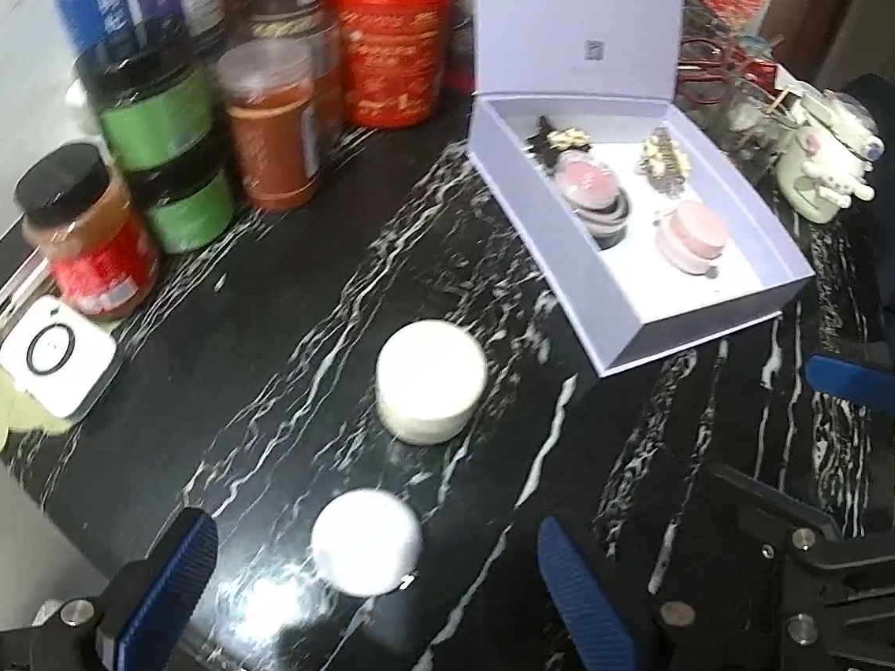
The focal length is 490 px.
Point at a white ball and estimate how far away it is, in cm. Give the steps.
Pixel: (366, 543)
Edge pixels: (322, 510), (409, 574)
Size in pixels = sqrt((409 - 322)**2 + (574 - 510)**2) = 108 px
Physical size ~ 4.9 cm
Distance from the camera = focal length * physical size / size in pixels = 490 * 4.9 / 108 = 22.2 cm
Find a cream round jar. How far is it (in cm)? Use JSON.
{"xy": [431, 382], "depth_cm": 23.1}
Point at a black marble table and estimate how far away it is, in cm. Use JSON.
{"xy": [315, 267], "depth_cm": 32.2}
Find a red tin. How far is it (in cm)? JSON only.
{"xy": [390, 35], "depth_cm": 30.6}
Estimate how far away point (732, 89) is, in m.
0.317
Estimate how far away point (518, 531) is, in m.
0.245
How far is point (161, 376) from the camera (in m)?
0.282
